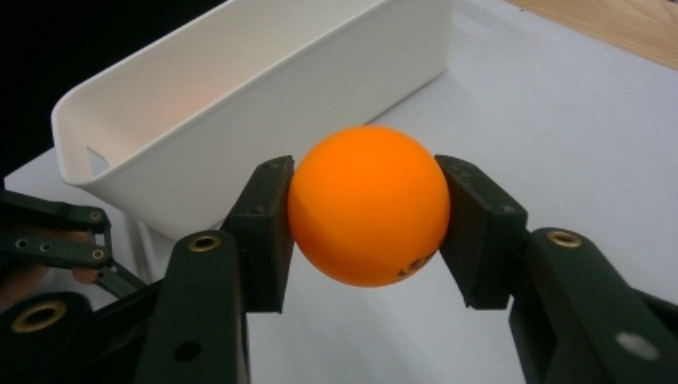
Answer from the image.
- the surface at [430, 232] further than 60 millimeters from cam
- Yes.
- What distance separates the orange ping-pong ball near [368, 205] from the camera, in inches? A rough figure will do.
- The orange ping-pong ball near [368, 205] sits about 3 inches away.
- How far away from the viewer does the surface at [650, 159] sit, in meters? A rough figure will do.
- Somewhere near 0.22 meters.
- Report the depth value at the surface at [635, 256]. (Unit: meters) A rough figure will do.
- I'd say 0.19 meters.
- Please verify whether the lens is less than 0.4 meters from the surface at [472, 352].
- Yes.
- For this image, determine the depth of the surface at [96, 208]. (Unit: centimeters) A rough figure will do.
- 19 centimeters from the camera.
